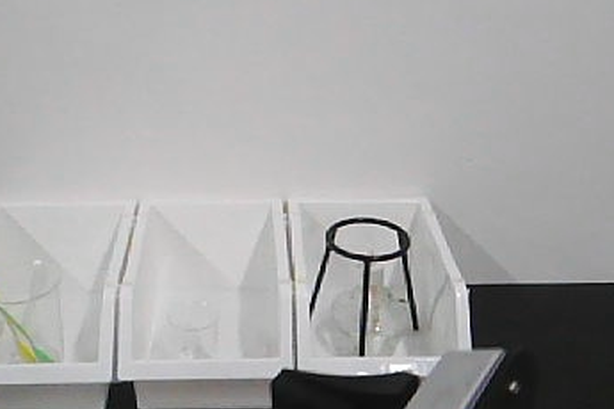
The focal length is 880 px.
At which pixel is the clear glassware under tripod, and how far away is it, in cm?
(335, 322), 91.9 cm
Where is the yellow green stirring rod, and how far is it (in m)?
(31, 349), 0.861 m
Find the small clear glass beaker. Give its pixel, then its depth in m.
(198, 320), 0.920 m
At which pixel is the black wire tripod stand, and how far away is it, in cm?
(369, 240), 95.7 cm
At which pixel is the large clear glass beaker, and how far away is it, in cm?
(27, 301), 96.0 cm
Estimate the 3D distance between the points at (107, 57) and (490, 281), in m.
0.49
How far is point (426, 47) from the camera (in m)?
0.89
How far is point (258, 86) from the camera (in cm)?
90.1
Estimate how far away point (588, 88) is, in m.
0.92
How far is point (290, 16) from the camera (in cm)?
87.1
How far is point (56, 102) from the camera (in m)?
0.90
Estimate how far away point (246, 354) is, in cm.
88.8
